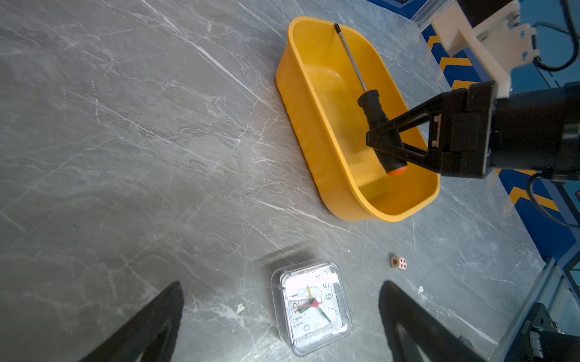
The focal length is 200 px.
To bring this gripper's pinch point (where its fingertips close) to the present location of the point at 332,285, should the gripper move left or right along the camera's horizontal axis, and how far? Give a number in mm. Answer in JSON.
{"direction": "right", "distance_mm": 44}

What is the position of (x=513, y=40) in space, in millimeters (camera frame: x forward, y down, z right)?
(159, -101, 179)

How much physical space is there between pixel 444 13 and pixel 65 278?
0.356 meters

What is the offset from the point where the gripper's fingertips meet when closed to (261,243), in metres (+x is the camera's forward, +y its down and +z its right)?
(0.105, 0.009, -0.023)

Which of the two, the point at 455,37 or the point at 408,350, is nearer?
the point at 408,350

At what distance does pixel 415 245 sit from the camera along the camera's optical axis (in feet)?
0.971

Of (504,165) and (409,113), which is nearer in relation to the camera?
(504,165)

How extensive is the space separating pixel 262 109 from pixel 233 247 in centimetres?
15.7

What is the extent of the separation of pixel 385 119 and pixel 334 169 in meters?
0.092

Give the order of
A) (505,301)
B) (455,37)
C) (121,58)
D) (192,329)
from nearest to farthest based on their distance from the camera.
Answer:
(192,329) < (455,37) < (121,58) < (505,301)

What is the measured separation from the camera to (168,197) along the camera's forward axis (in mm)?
177

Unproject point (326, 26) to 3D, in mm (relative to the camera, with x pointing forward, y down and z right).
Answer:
(273, -191, 55)

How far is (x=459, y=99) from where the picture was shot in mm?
165

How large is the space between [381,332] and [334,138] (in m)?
0.207

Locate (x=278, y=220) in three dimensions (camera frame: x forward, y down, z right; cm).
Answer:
(21.4, 4.1, -0.8)

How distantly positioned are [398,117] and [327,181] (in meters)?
0.099

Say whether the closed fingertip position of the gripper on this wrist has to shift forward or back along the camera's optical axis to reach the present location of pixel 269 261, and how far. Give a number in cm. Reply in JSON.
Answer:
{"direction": "forward", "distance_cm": 10.3}

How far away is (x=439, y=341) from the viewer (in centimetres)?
6.3

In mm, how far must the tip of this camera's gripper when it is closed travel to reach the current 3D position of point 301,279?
93

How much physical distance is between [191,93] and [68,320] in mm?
197

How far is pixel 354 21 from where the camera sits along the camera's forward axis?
452 mm

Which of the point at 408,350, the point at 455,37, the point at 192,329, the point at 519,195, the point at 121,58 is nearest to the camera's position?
the point at 408,350

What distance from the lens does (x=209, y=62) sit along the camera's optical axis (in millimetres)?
243

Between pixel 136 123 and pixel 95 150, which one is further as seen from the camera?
pixel 136 123

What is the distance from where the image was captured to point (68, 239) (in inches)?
5.58

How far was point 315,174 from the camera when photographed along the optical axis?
24.1 cm

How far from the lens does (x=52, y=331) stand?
0.411ft
